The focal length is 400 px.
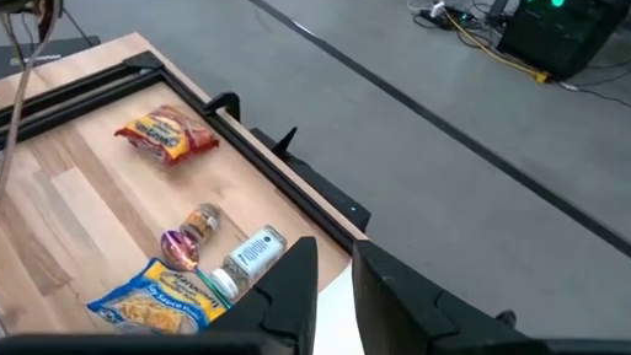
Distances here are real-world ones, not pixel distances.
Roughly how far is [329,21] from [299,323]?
2845 mm

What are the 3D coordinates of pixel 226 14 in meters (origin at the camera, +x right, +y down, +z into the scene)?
(-0.583, -1.072, 2.619)

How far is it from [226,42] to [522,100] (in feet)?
5.83

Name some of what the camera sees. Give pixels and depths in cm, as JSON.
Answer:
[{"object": "red-orange snack packet", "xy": [167, 135], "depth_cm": 64.3}]

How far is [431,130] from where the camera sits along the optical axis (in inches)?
83.16

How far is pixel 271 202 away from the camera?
646 mm

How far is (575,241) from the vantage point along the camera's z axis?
1.76 meters

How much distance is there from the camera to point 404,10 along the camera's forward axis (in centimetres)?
290.6

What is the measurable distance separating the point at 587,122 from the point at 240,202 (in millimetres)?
2385

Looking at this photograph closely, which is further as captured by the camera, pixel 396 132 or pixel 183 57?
pixel 183 57

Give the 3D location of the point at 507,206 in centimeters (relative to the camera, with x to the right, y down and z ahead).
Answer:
(86.9, 13.5, 184.1)

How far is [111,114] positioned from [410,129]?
1627 millimetres

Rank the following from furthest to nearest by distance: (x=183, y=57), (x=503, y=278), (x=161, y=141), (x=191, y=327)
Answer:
1. (x=183, y=57)
2. (x=503, y=278)
3. (x=161, y=141)
4. (x=191, y=327)

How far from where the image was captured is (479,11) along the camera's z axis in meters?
2.93

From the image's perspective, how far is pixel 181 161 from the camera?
675 millimetres

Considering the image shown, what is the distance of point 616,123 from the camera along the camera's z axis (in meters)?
2.34

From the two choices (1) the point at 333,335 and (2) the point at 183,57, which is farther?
(2) the point at 183,57

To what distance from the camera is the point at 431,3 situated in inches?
117.15
